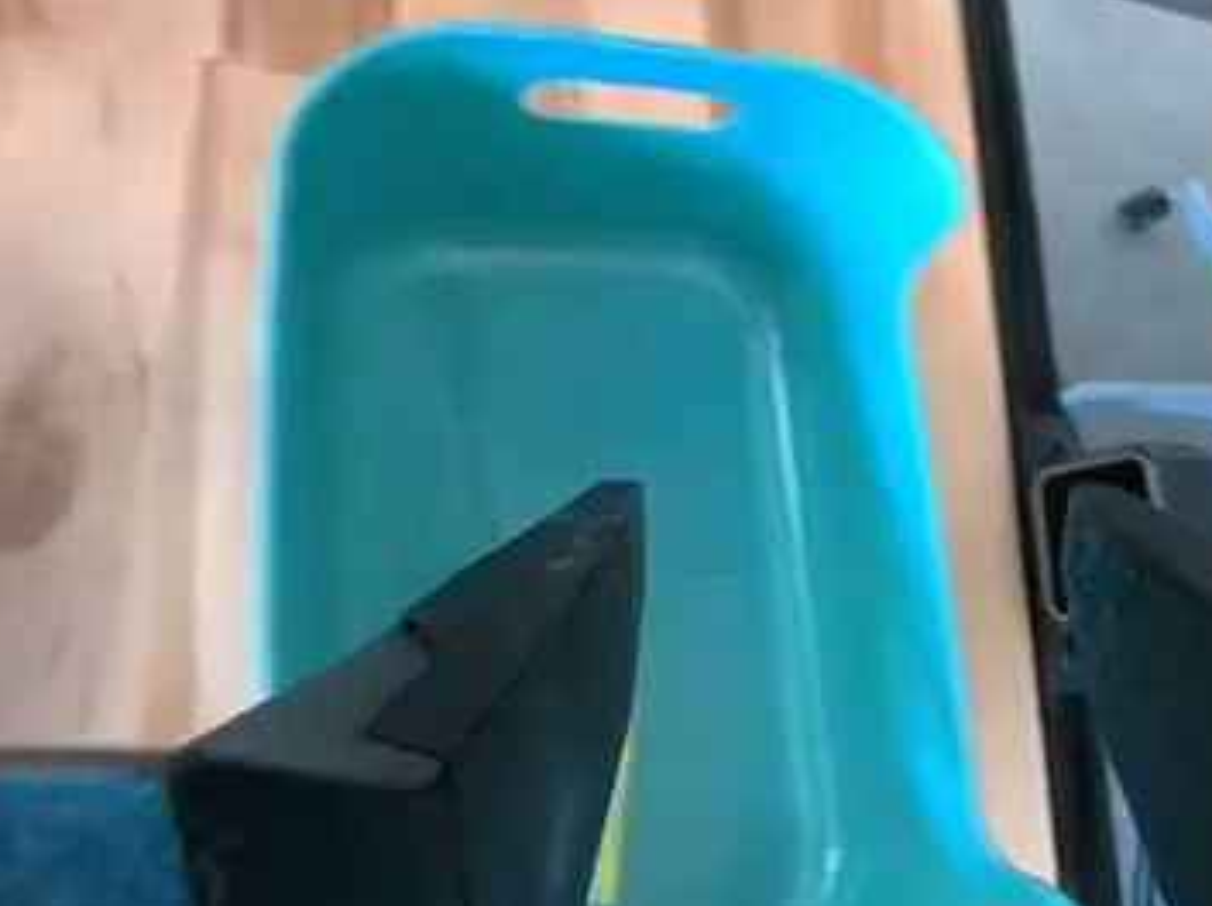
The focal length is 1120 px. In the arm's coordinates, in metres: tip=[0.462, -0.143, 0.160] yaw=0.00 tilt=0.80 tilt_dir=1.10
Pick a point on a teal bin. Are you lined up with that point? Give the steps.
Teal bin: pixel (585, 300)
Going straight down, the gripper lands at: (506, 659)
Error right in the image ≈ 0.012 m
Error up in the image ≈ 0.089 m
Image right, in the arm's axes = (cos(yaw), sin(yaw)) = (cos(0.00), sin(0.00)) = (1.000, 0.000)
Image up, in the arm's axes = (-sin(yaw), cos(yaw)) = (0.000, 1.000)
Move = error right × image right + error up × image up = 0.012 × (1.000, 0.000) + 0.089 × (0.000, 1.000) = (0.012, 0.089) m
Goal = tip + move = (0.462, -0.143) + (0.012, 0.089) = (0.474, -0.054) m
Length of the move = √(0.012² + 0.089²) = 0.090 m
Lined up (within 0.02 m)? 0.090 ≥ 0.02, so no
